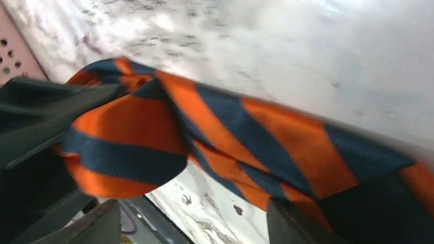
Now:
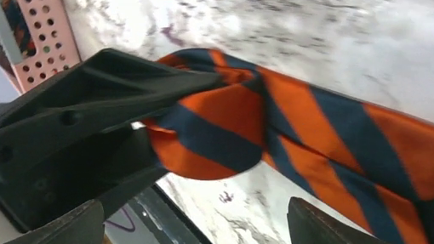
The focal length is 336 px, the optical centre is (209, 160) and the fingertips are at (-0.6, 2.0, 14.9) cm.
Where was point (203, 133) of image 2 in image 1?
[106, 152]
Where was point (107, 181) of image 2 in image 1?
[33, 213]
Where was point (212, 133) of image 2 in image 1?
[115, 150]
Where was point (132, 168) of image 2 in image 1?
[58, 195]
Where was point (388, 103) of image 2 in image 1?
[268, 99]
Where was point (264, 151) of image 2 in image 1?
[189, 157]
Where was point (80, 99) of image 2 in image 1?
out of view
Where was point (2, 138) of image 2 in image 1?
out of view
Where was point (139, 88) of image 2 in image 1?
[41, 115]
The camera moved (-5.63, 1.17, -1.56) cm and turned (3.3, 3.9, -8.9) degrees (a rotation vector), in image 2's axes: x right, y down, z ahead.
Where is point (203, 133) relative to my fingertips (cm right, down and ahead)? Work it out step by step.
Same point in image 1: (106, 152)
Lens distortion: small
With the camera's turn undone = (106, 152) rotated by (-3.3, -3.9, 8.9) degrees = (82, 153)
Parallax in x = 82 - 203 = -121 px
Pixels from centre = 82 - 209 = -127 px
Depth = (focal length * move right - pixels from centre * move ahead) / parallax = (336 * (-5.63) - (-127) * (-1.56)) / (-121) = (-1891.68 - 198.12) / (-121) = -2089.8 / (-121) = 17.3 cm
Right of the camera = (x - centre x) * depth / focal length = (203 - 209) * 17.3 / 336 = -0.3 cm
Down from the camera = (y - centre y) * depth / focal length = (133 - 160) * 17.3 / 336 = -1.4 cm
From the fingertips = (right, down, depth) - fingertips = (-0.3, -1.4, 17.3) - (-0.6, 2.0, 14.9) = (0.3, -3.4, 2.4) cm
Would closing now pinch that exact spot? no
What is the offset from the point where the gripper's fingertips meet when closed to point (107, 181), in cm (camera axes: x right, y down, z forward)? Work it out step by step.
Same point in image 1: (33, 213)
Lens distortion: small
With the camera's turn undone = (33, 213) rotated by (-3.3, -3.9, 8.9) degrees = (-7, 204)
Parallax in x = -7 - 107 = -114 px
Pixels from centre = -7 - 209 = -216 px
Depth = (focal length * move right - pixels from centre * move ahead) / parallax = (336 * (-5.63) - (-216) * (-1.56)) / (-114) = (-1891.68 - 336.96) / (-114) = -2228.64 / (-114) = 19.5 cm
Right of the camera = (x - centre x) * depth / focal length = (107 - 209) * 19.5 / 336 = -5.9 cm
Down from the camera = (y - centre y) * depth / focal length = (181 - 160) * 19.5 / 336 = 1.2 cm
From the fingertips = (right, down, depth) - fingertips = (-5.9, 1.2, 19.5) - (-0.6, 2.0, 14.9) = (-5.3, -0.8, 4.6) cm
Would closing now pinch that exact spot? no
